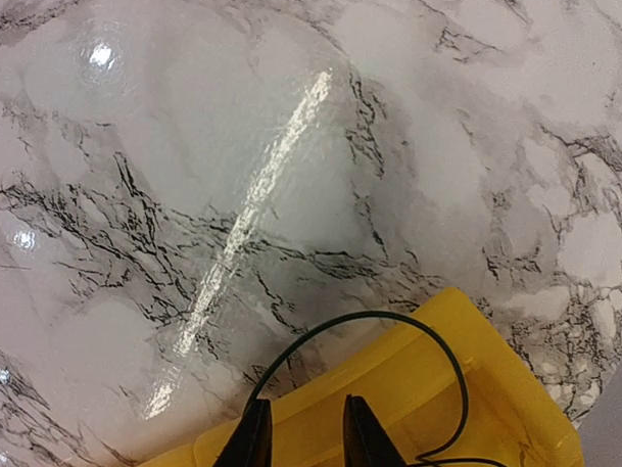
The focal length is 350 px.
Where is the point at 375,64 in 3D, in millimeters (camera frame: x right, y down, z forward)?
(26, -68, 129)

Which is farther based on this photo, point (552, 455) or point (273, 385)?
point (273, 385)

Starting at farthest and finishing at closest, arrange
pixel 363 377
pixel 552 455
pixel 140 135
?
pixel 140 135 > pixel 363 377 > pixel 552 455

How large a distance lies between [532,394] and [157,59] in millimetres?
183

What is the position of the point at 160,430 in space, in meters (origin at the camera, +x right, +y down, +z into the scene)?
(-0.077, 0.101, 0.151)

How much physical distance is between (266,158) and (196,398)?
0.371ft

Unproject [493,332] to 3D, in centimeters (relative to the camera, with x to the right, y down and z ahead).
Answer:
(5.8, 3.1, 9.8)

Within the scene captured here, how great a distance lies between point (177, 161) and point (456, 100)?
0.117m

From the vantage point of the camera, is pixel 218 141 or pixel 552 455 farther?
pixel 218 141

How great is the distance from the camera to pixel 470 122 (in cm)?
13.2

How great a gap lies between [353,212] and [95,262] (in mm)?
116

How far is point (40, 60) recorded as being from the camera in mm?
126

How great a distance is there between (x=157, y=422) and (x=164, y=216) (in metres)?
0.106

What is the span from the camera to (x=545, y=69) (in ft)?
0.422

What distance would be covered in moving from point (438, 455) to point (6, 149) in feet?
0.898

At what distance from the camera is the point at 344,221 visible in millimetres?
137

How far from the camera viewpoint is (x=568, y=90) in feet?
0.426

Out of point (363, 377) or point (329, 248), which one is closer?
point (363, 377)

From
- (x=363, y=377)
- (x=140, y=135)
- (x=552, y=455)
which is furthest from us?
(x=140, y=135)

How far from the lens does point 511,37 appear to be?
0.416ft

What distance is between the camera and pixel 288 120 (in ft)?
0.434

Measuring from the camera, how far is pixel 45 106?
0.129 metres

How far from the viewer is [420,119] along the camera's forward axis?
13.2cm
